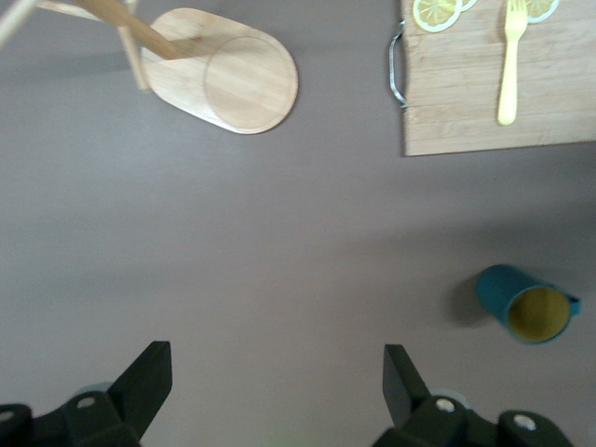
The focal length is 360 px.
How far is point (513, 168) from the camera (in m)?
0.51
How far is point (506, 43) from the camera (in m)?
0.47
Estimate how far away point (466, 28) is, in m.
0.46
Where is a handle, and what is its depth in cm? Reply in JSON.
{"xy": [507, 104], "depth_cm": 47.5}
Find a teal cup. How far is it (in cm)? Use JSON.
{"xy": [531, 306], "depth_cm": 51.9}
